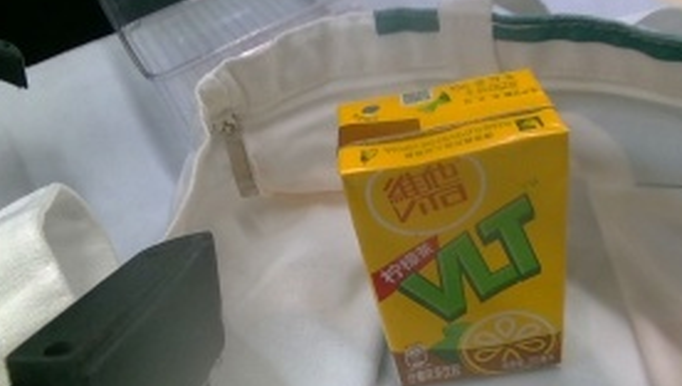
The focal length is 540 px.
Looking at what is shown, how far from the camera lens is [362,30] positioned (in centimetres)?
22.8

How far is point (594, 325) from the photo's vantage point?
0.208m

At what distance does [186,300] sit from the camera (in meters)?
0.083

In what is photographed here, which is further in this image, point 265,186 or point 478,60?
point 265,186

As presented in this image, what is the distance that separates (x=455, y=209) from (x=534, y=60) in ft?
0.239

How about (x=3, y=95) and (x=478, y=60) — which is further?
(x=3, y=95)

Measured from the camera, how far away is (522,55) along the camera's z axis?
19.0 cm

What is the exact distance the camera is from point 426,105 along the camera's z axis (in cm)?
16.0

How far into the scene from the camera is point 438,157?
14.3 centimetres

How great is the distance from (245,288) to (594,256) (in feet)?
0.504

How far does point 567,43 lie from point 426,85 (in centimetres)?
6.7

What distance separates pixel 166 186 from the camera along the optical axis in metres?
0.345

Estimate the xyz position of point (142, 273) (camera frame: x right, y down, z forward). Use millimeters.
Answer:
(-29, 12, 85)

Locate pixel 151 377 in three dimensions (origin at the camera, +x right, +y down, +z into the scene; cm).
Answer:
(-2.5, 2.5, 7.4)

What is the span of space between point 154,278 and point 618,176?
0.177 meters

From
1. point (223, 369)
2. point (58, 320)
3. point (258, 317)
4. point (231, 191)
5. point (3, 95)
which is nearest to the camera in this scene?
point (58, 320)

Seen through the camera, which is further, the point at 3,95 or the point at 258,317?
the point at 3,95

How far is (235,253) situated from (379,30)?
119 mm

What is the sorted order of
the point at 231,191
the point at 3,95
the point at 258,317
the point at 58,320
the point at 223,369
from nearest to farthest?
the point at 58,320, the point at 223,369, the point at 258,317, the point at 231,191, the point at 3,95

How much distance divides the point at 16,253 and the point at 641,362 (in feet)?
0.724

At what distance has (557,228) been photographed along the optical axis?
15.7cm

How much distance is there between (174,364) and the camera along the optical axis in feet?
0.262

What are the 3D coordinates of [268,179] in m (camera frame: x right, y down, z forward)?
(-0.033, -0.006, 0.255)
